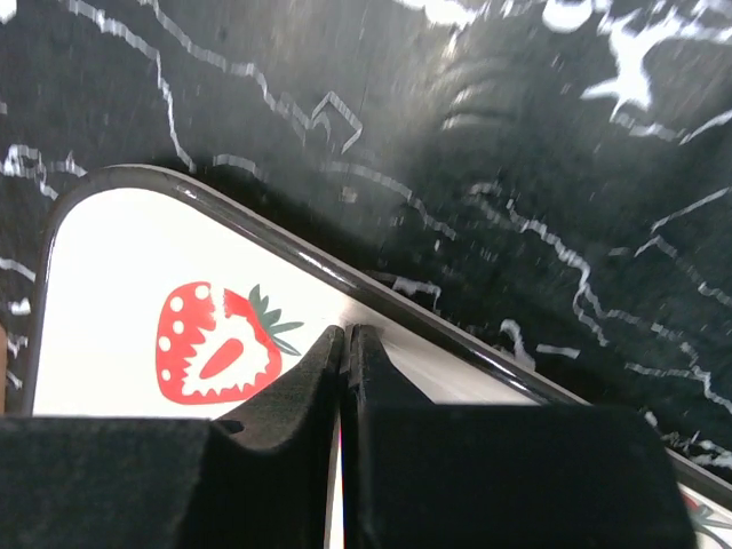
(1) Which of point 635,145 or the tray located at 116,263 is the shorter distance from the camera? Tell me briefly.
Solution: That would be point 635,145.
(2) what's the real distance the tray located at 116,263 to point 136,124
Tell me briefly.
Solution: Around 4.4cm, point to point.
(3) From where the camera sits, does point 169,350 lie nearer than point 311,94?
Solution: no
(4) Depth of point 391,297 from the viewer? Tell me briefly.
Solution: Close to 13.9cm.
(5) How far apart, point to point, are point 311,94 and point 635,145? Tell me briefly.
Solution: My estimate is 8.0cm.
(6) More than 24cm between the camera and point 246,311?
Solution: no
